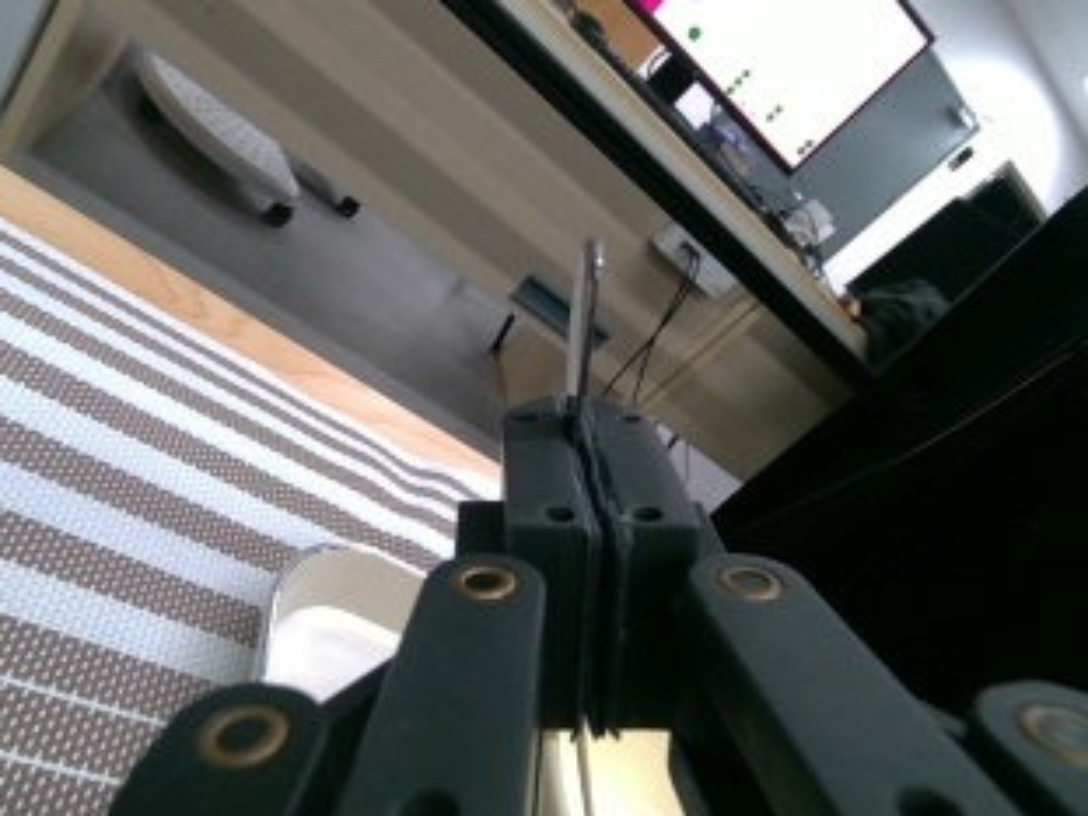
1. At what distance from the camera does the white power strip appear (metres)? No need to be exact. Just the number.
1.31
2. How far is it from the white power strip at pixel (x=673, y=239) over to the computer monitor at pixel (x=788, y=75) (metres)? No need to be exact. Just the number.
0.54
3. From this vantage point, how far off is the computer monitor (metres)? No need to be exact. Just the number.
1.54
